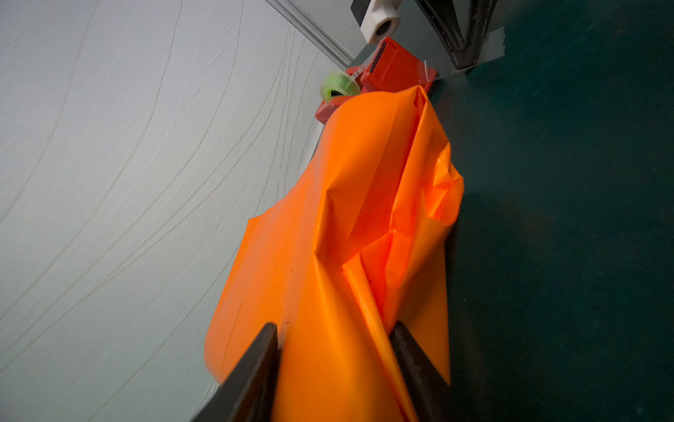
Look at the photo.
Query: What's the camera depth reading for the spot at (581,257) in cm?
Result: 8.9 centimetres.
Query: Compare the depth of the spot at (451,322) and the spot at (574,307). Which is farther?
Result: The spot at (451,322).
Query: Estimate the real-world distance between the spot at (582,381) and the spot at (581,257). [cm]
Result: 3.9 centimetres.
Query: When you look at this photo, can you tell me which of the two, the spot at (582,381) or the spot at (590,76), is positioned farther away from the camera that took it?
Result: The spot at (590,76).
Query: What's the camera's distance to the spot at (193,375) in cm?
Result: 43.4 centimetres.
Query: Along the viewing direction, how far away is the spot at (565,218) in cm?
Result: 9.8 centimetres.
